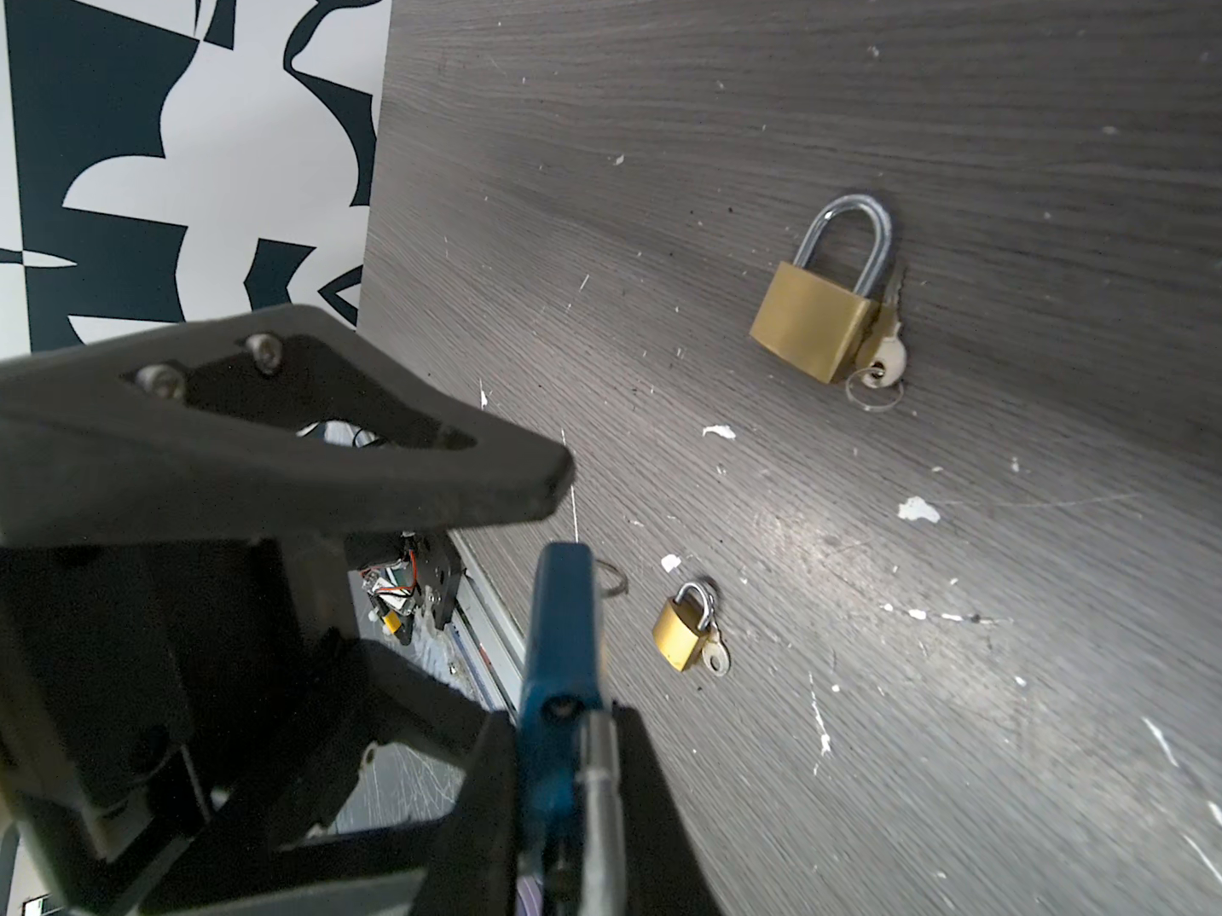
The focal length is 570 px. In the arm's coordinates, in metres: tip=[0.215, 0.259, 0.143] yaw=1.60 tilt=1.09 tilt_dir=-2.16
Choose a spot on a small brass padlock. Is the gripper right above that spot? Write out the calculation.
Small brass padlock: pixel (686, 623)
Where the gripper would land: (932, 613)
Offset right in the image ≈ -0.089 m
Offset up in the image ≈ -0.020 m
Image right, in the arm's axes = (cos(yaw), sin(yaw)) = (cos(1.60), sin(1.60)) = (-0.029, 1.000)
Image up, in the arm's axes = (-sin(yaw), cos(yaw)) = (-1.000, -0.029)
Move = offset right × image right + offset up × image up = -0.089 × (-0.029, 1.000) + (-0.020) × (-1.000, -0.029) = (0.023, -0.088) m
New position = tip + move = (0.215, 0.259) + (0.023, -0.088) = (0.238, 0.171) m
Length of the move = √(0.023² + (-0.088)²) = 0.091 m
Lined up (within 0.02 m)? 0.091 ≥ 0.02, so no
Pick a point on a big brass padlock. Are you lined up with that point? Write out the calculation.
Big brass padlock: pixel (812, 324)
Where the gripper would land: (932, 613)
Offset right in the image ≈ -0.026 m
Offset up in the image ≈ 0.082 m
Image right, in the arm's axes = (cos(yaw), sin(yaw)) = (cos(1.60), sin(1.60)) = (-0.029, 1.000)
Image up, in the arm's axes = (-sin(yaw), cos(yaw)) = (-1.000, -0.029)
Move = offset right × image right + offset up × image up = -0.026 × (-0.029, 1.000) + 0.082 × (-1.000, -0.029) = (-0.081, -0.028) m
New position = tip + move = (0.215, 0.259) + (-0.081, -0.028) = (0.134, 0.231) m
Length of the move = √((-0.081)² + (-0.028)²) = 0.086 m
Lined up (within 0.02 m)? 0.086 ≥ 0.02, so no
